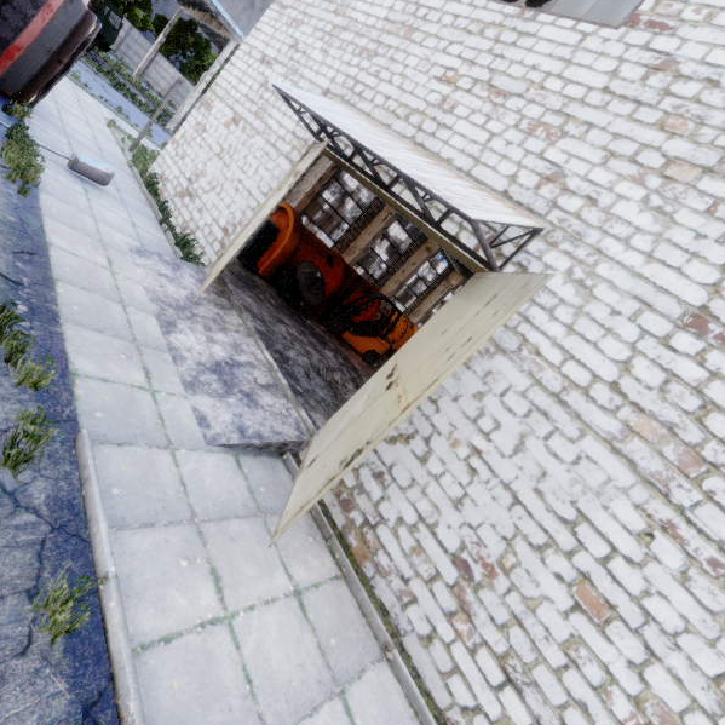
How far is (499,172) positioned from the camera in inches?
248

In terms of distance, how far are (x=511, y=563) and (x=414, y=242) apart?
20.2m

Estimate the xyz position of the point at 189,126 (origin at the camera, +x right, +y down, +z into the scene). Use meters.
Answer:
(-5.66, -7.73, 12.42)

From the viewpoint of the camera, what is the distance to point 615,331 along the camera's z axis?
16.1ft

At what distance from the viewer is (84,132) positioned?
38.8 feet

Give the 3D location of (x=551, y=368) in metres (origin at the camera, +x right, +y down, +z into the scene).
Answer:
(2.50, 0.07, 5.15)

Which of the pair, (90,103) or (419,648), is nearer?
(419,648)

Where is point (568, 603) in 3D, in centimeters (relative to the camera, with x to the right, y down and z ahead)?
(231, 270, 445)

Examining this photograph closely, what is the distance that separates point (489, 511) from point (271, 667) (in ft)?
9.88

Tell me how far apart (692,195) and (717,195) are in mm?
231

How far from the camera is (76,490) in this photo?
137 inches

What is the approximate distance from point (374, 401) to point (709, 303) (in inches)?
160

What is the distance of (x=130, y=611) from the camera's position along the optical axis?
10.1 feet

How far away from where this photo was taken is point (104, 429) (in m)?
4.19

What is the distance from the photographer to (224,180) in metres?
10.5

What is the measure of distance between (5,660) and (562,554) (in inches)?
198

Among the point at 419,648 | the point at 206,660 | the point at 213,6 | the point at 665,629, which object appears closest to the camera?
the point at 206,660

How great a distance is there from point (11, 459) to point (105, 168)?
337 inches

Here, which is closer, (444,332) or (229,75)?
(444,332)

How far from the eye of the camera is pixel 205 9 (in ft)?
91.9

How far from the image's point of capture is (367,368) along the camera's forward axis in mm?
14285

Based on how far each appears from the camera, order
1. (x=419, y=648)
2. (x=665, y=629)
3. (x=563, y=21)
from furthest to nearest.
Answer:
1. (x=563, y=21)
2. (x=419, y=648)
3. (x=665, y=629)

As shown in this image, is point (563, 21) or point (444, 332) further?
point (563, 21)
